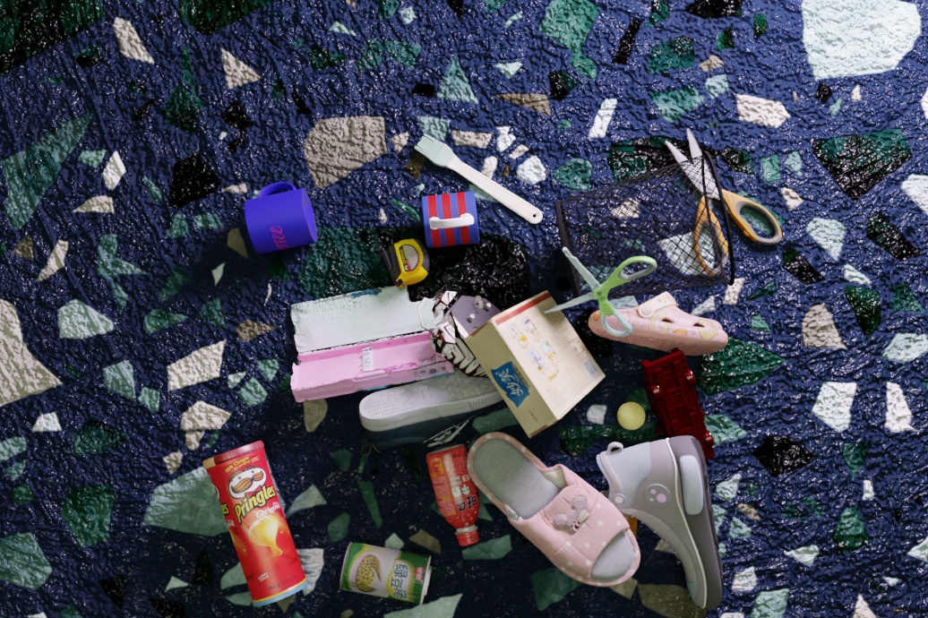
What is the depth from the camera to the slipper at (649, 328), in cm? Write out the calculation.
Opposite edges: (590, 315), (728, 342)
True size parallel to the image plane ≈ 20.0 cm
Size in the image = √((728 - 590)² + (342 - 315)²) = 141 px
Focal length ≈ 820 px
Depth = focal length · true size / size in the image = 820 · 20.0 / 141 = 116.3 cm
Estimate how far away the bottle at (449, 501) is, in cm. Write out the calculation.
Opposite edges: (445, 447), (468, 545)
True size parallel to the image plane ≈ 14.4 cm
Size in the image = √((468 - 445)² + (545 - 447)²) = 101 px
Depth = focal length · true size / size in the image = 820 · 14.4 / 101 = 116.9 cm
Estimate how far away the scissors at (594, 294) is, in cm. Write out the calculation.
Opposite edges: (563, 248), (645, 275)
True size parallel to the image plane ≈ 11.4 cm
Size in the image = √((645 - 563)² + (275 - 248)²) = 86 px
Depth = focal length · true size / size in the image = 820 · 11.4 / 86 = 108.7 cm
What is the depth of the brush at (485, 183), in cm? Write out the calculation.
Opposite edges: (420, 139), (538, 222)
True size parallel to the image plane ≈ 21.5 cm
Size in the image = √((538 - 420)² + (222 - 139)²) = 144 px
Depth = focal length · true size / size in the image = 820 · 21.5 / 144 = 122.4 cm
